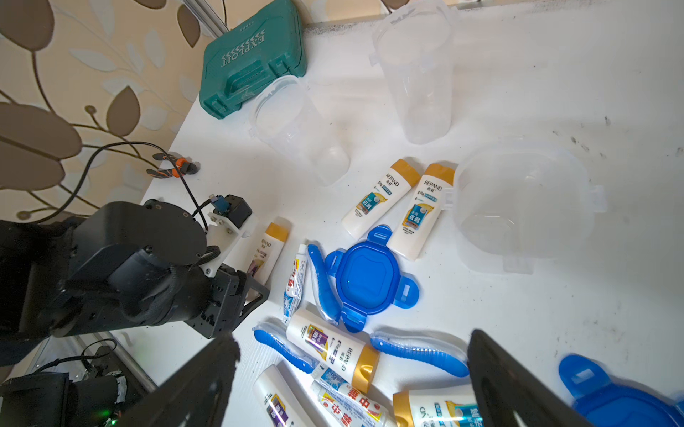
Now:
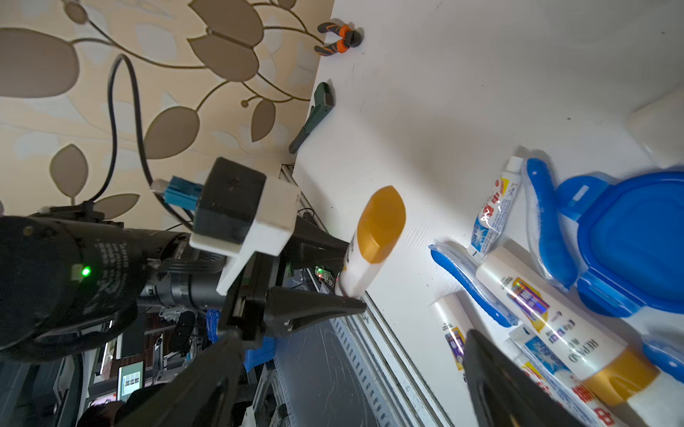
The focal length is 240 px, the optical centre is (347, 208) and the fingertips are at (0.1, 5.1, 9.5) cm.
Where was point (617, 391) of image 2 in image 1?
[365, 377]
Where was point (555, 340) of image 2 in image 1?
[334, 361]
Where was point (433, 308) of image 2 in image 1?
[256, 386]
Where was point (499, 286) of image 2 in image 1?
[300, 337]
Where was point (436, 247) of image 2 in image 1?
[258, 326]
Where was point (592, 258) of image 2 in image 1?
[344, 297]
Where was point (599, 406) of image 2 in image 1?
[361, 397]
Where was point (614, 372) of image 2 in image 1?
[361, 363]
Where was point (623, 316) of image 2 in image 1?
[362, 328]
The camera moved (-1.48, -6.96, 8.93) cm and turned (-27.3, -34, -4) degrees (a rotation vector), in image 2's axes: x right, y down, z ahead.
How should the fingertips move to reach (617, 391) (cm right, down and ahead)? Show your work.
Match in image 1: (365, 377)
Lens distortion: small
With the camera's turn undone = (365, 377) rotated by (27.3, 34, 4) degrees = (506, 263)
Parallax in y = 263 - 391 = -128 px
Pixels from centre = 263 - 208 = 55 px
Depth = (focal length * move down - pixels from centre * move ahead) / parallax = (240 * (-6.96) - 55 * 8.93) / (-128) = (-1670.4 - 491.15) / (-128) = -2161.55 / (-128) = 16.9 cm
Right of the camera ≈ 19.1 cm
Down from the camera ≈ 12.1 cm
Offset = (right, down, depth) - fingertips = (19.1, 12.1, 16.9) - (0.1, 5.1, 9.5) = (19.0, 7.0, 7.4) cm
Between the fingers? no
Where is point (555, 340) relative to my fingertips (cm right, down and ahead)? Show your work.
Match in image 1: (334, 361)
Lens distortion: small
With the camera's turn undone = (334, 361) rotated by (27.3, 34, 4) degrees = (475, 241)
Parallax in y = 241 - 340 = -99 px
Pixels from centre = 241 - 208 = 33 px
Depth = (focal length * move down - pixels from centre * move ahead) / parallax = (240 * (-6.96) - 33 * 8.93) / (-99) = (-1670.4 - 294.69) / (-99) = -1965.09 / (-99) = 19.8 cm
Right of the camera ≈ 17.2 cm
Down from the camera ≈ 10.2 cm
Offset = (right, down, depth) - fingertips = (17.2, 10.2, 19.8) - (0.1, 5.1, 9.5) = (17.1, 5.1, 10.3) cm
Between the fingers? no
